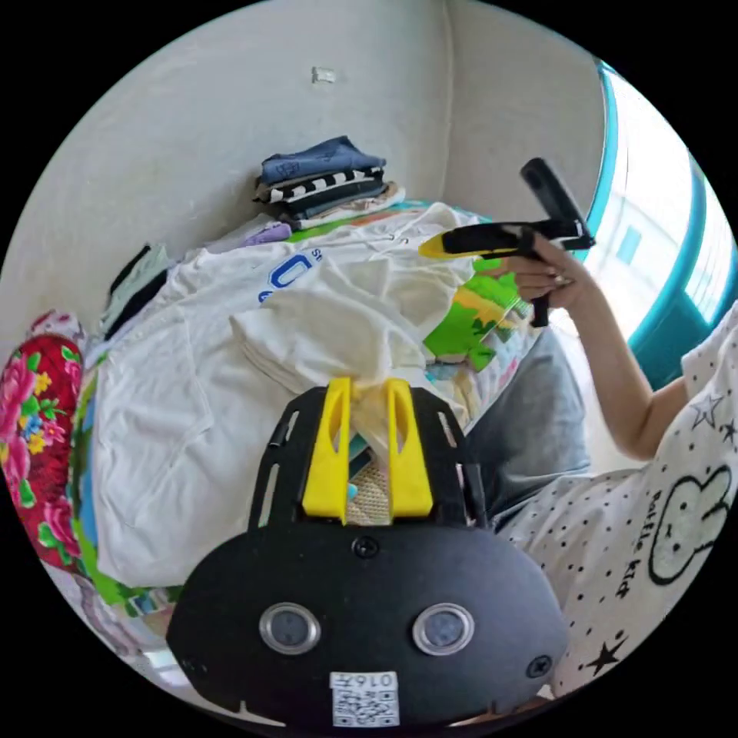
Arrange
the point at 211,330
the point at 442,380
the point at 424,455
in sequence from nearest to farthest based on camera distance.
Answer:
1. the point at 424,455
2. the point at 442,380
3. the point at 211,330

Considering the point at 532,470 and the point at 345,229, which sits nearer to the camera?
the point at 532,470

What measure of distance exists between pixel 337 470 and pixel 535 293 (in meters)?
0.28

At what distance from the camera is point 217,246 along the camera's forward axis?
606mm

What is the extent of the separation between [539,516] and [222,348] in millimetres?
644

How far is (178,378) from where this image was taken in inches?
11.49

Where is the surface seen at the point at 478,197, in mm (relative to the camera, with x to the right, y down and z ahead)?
(886, -1493, 1304)

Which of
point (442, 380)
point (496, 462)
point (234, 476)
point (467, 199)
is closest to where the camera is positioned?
point (234, 476)

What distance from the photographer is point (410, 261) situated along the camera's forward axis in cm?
42.3

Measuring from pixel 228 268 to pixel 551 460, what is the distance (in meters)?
0.91

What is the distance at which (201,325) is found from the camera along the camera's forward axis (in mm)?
370

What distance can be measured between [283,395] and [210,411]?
0.12 metres

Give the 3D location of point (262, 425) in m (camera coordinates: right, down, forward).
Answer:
(-0.140, 0.062, 0.251)

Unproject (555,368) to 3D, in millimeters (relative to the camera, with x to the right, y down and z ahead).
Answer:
(477, -20, 445)

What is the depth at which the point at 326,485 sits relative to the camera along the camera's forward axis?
67 mm

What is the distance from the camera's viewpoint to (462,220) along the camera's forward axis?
0.56 meters

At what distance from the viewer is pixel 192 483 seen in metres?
0.20

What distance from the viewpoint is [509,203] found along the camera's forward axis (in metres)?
1.17

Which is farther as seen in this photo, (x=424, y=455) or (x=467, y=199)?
(x=467, y=199)

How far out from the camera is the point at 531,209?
3.517 feet

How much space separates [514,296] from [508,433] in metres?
0.34

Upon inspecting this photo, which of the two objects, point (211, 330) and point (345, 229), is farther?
point (345, 229)

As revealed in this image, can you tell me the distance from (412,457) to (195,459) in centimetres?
30.0
